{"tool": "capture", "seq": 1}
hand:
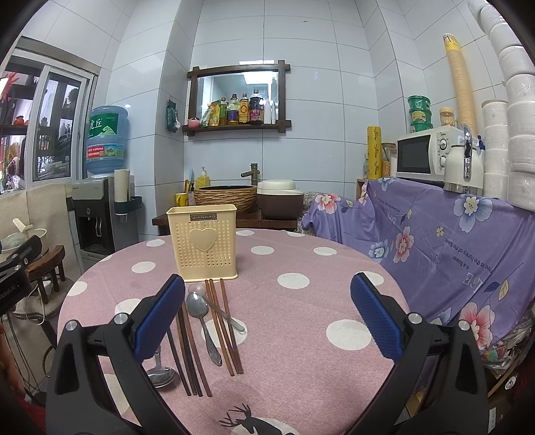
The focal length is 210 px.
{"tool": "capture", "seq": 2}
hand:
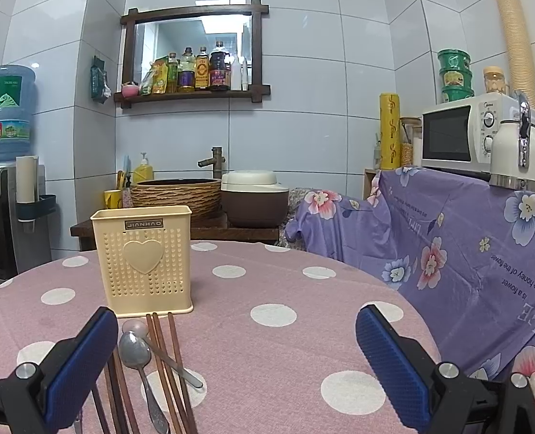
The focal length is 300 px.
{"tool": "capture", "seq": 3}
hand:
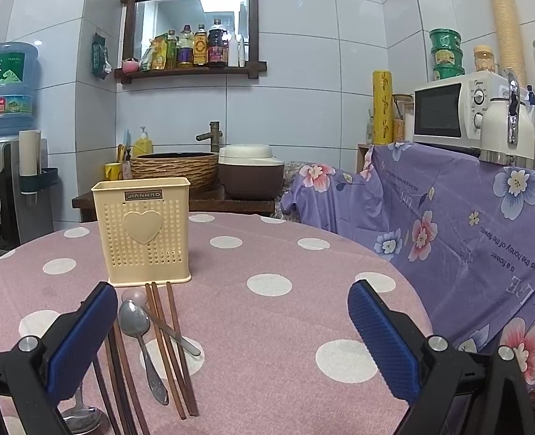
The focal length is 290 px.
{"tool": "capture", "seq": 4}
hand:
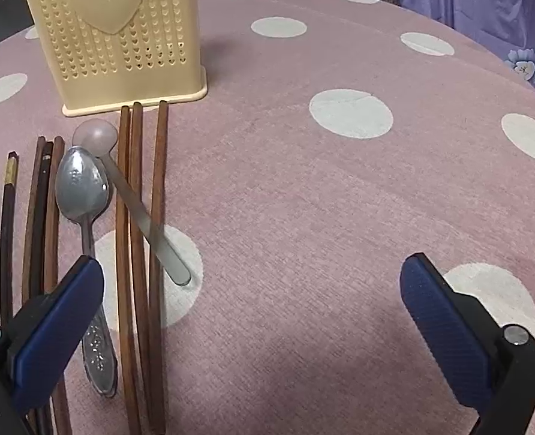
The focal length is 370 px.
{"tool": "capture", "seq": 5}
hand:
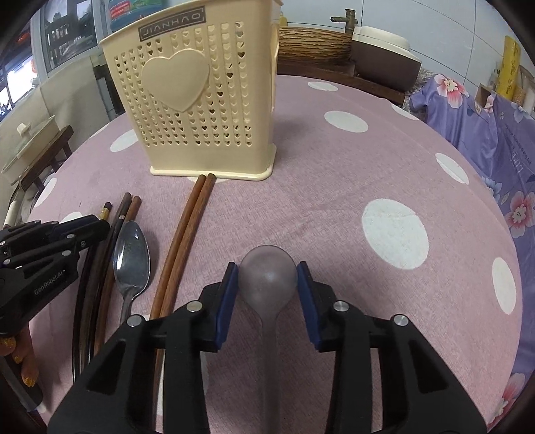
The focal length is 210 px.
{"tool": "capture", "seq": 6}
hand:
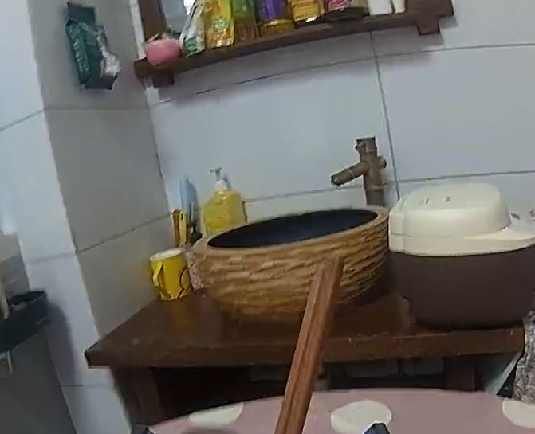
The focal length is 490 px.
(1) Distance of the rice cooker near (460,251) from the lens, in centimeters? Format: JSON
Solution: {"answer_cm": 63}
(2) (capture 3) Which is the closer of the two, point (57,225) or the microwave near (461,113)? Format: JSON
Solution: {"answer": "microwave near (461,113)"}
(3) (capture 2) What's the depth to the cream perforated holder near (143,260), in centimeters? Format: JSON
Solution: {"answer_cm": 39}
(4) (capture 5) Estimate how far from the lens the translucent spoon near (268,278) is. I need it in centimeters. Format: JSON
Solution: {"answer_cm": 11}
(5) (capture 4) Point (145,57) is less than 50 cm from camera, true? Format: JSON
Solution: {"answer": true}
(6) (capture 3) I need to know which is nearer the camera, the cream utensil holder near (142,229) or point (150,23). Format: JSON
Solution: {"answer": "cream utensil holder near (142,229)"}
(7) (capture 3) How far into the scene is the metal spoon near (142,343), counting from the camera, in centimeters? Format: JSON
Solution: {"answer_cm": 28}
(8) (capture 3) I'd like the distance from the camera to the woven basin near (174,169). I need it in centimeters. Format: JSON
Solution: {"answer_cm": 99}
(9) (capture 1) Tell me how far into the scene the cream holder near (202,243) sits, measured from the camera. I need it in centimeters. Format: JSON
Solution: {"answer_cm": 41}
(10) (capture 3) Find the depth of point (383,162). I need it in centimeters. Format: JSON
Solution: {"answer_cm": 117}
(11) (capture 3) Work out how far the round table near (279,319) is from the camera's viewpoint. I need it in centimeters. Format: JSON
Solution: {"answer_cm": 35}
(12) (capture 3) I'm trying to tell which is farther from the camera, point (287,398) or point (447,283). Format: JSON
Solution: {"answer": "point (447,283)"}
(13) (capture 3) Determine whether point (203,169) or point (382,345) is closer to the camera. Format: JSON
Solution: {"answer": "point (382,345)"}
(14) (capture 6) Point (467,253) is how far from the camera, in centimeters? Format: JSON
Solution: {"answer_cm": 63}
